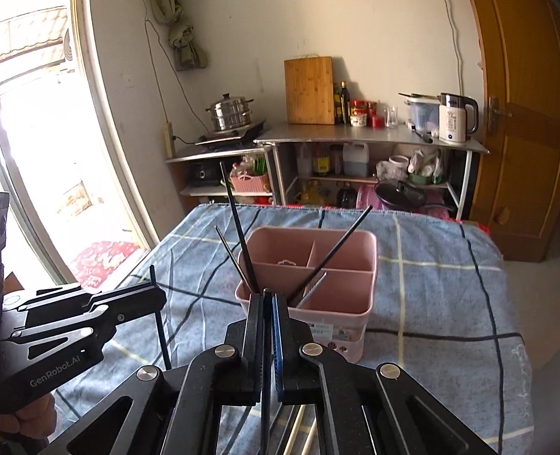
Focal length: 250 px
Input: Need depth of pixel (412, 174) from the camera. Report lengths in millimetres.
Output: 1317 mm
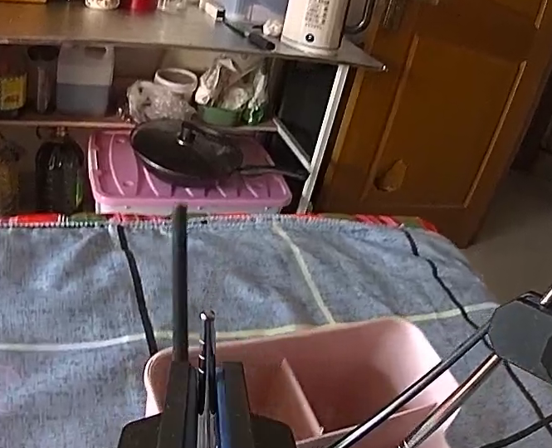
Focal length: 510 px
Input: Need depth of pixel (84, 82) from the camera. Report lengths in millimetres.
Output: 1325 mm
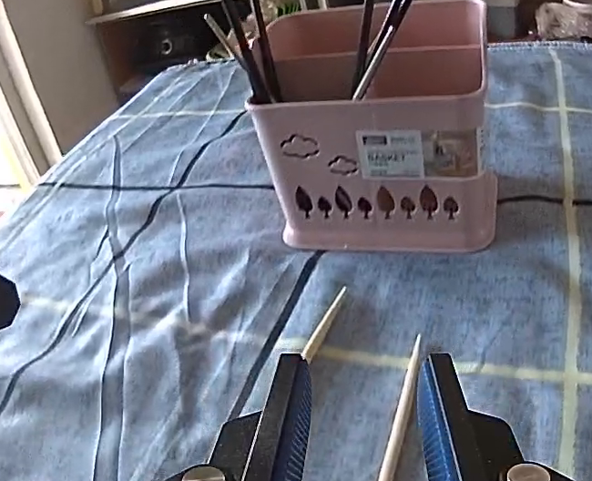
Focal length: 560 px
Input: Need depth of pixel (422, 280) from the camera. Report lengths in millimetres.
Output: 338 mm
